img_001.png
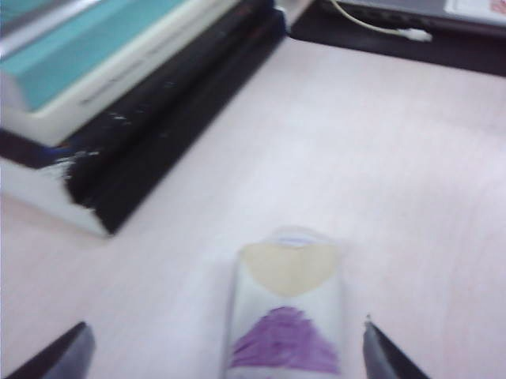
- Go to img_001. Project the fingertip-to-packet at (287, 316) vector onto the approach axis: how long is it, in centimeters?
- 5 centimeters along the approach axis.
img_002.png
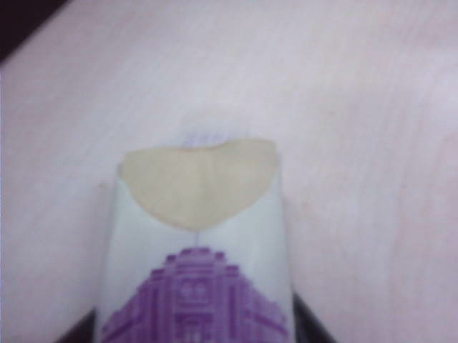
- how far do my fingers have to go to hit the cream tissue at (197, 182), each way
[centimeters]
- Go 0 centimeters to the left, 3 centimeters up and 2 centimeters forward.
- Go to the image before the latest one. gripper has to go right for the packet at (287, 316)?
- Yes
